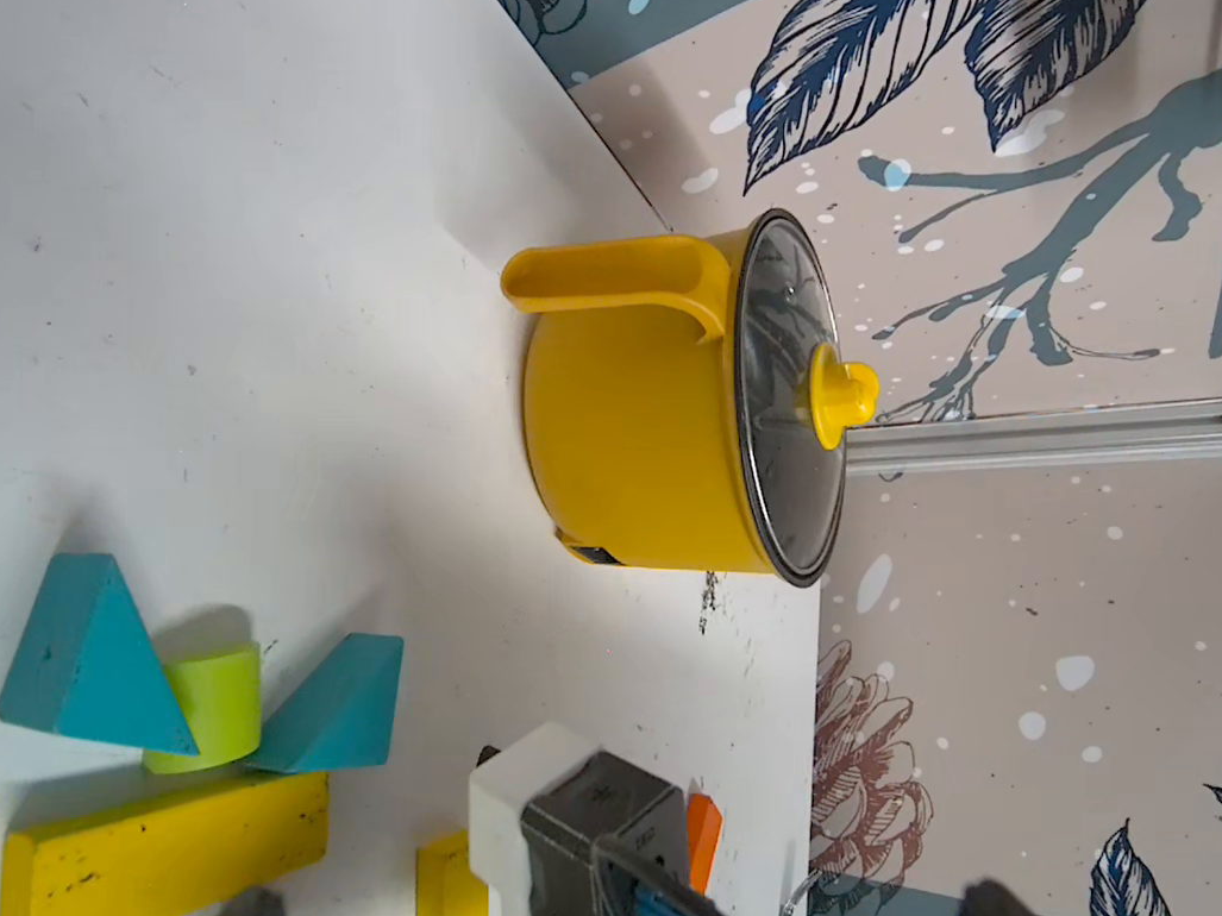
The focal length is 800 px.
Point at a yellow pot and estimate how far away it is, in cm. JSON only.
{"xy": [697, 397], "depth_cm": 34.1}
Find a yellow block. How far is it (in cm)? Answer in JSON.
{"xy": [111, 873], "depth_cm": 21.1}
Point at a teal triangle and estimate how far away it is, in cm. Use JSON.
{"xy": [87, 684], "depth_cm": 19.5}
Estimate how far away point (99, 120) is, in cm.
23.4
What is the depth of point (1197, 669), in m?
0.710
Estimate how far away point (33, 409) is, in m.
0.214
